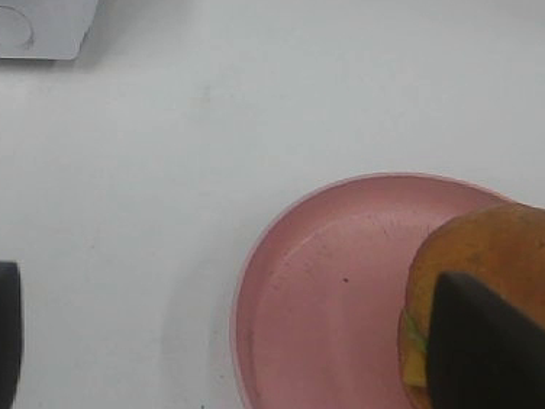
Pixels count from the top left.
Input: Depth of the shallow pink plate at (329, 345) from the viewer (mm)? Just the number.
Output: 376
Input: please estimate depth for the burger at (539, 306)
In mm, please. Just the number.
Output: 302
Input: What is the depth value of point (370, 242) (mm)? Just the number.
Output: 414
Input: I'd like the distance from the camera to point (318, 356). In mm, please. Just the number.
Output: 372
Input: What is the true 3D distance from point (409, 103) to point (499, 213) (mm)? Just the number.
Output: 187
Input: Am I right that point (515, 34) is closer to the camera than point (254, 405), or not?
Output: No
Input: Which of point (499, 213) and point (409, 103) is the camera farther from?
Output: point (409, 103)
Input: Distance between the burger at (539, 306) and point (515, 34) please
In mm, please. Just the number.
Output: 317
